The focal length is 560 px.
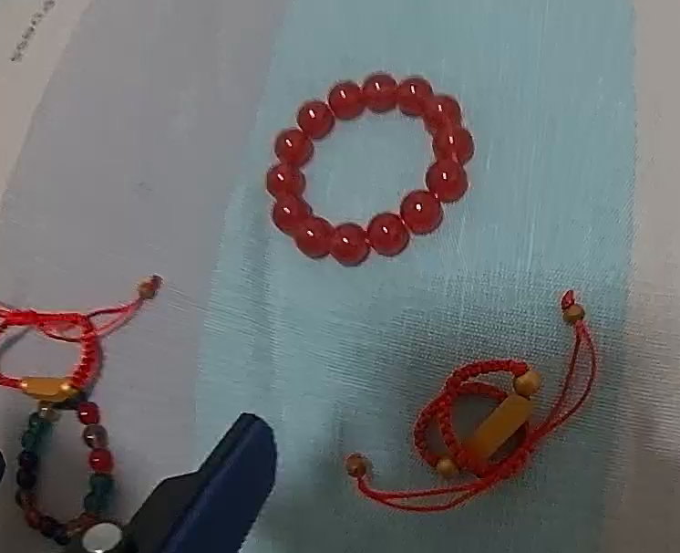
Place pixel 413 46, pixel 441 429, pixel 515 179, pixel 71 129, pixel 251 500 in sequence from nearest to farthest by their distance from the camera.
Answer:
1. pixel 251 500
2. pixel 441 429
3. pixel 515 179
4. pixel 413 46
5. pixel 71 129

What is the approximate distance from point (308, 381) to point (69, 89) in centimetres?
20.5

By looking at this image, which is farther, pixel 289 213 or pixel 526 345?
pixel 289 213

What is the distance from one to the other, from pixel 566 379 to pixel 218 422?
0.121 meters

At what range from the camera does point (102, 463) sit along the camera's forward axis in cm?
20.4

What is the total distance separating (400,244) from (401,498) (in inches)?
3.26

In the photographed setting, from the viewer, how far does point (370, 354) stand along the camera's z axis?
0.597ft

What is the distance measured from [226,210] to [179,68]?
8.2 cm

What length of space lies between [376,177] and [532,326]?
0.075 meters

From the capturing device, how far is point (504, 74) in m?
0.190

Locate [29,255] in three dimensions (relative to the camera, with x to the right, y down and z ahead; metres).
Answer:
(-0.153, -0.010, 0.242)

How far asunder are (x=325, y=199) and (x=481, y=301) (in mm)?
67

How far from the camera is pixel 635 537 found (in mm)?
141

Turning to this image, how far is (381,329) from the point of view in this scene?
18.2cm

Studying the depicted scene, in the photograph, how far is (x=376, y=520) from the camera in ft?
0.558

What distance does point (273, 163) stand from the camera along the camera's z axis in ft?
0.690

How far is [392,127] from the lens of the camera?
19.8cm

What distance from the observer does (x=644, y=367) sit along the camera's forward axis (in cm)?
15.2

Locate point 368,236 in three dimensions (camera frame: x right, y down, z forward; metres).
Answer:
(0.010, -0.013, 0.187)

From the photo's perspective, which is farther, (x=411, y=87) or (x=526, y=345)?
(x=411, y=87)

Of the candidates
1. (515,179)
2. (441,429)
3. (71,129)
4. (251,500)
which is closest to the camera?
(251,500)

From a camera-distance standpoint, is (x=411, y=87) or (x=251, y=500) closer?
(x=251, y=500)

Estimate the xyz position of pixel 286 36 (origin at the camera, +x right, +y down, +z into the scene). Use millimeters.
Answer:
(-27, -101, 226)
